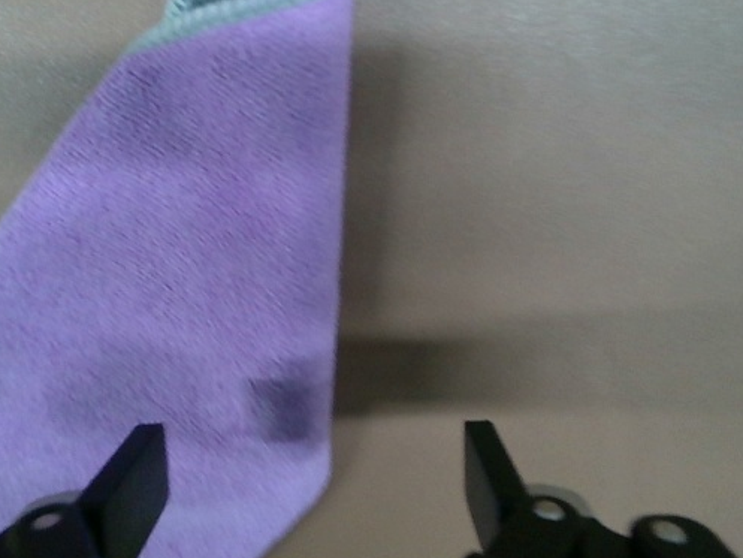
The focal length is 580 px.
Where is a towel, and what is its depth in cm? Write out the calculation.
Pixel: (157, 296)
Opposite edges: (41, 166), (333, 358)
Apparent size = √((333 - 41)² + (358 - 166)²) = 349 px
Physical size ≈ 10.5 cm
Depth = focal length × physical size / apparent size = 580 × 10.5 / 349 = 17.4 cm
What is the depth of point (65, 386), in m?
0.19
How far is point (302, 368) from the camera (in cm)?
18.1
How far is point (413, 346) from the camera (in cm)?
18.6
